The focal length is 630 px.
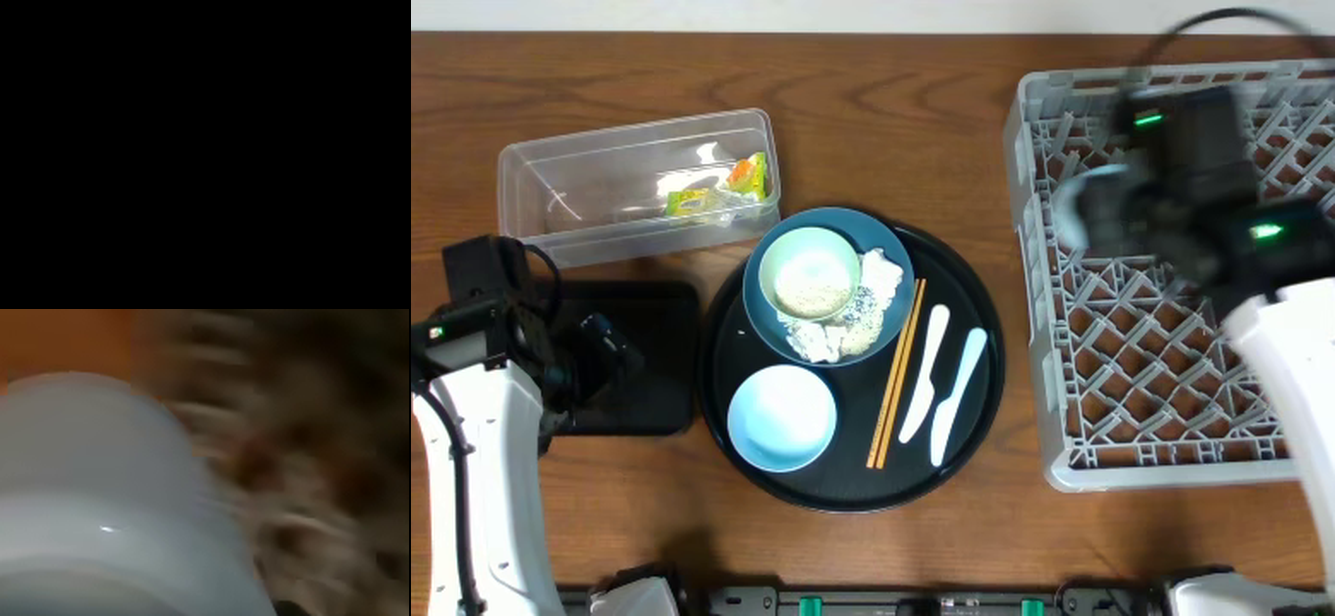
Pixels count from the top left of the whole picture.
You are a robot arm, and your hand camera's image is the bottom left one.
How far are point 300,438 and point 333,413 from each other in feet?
0.073

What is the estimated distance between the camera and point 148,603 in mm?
76

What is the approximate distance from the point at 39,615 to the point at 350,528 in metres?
0.286

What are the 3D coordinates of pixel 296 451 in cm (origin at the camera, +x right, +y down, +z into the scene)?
(4.6, -0.6, 34.5)

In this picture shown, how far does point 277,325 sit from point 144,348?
72mm

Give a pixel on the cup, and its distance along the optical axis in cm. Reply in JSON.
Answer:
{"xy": [60, 549], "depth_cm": 7.4}

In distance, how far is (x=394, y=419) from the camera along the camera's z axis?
14.04 inches

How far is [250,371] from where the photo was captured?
347mm

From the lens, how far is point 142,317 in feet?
1.136

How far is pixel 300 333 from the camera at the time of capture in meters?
0.353

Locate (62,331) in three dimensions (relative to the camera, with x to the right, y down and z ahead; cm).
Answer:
(-7.9, -7.3, 33.8)

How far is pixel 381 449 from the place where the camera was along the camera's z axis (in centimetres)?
35.3

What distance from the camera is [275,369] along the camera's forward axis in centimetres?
34.9

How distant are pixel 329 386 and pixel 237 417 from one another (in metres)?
0.052

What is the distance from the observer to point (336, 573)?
34.0 cm

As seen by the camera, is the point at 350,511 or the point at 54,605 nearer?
the point at 54,605
